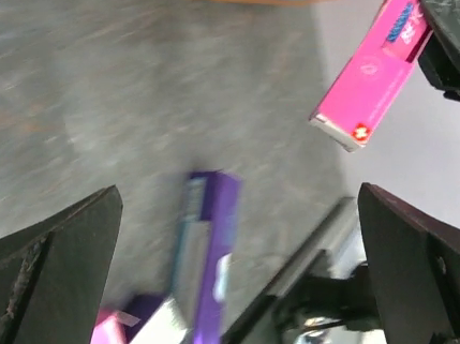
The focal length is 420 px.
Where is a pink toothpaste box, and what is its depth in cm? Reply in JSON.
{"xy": [350, 113], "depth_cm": 25.5}
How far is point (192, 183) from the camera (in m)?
0.465
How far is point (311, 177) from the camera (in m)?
0.747
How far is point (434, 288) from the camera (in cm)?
8.9
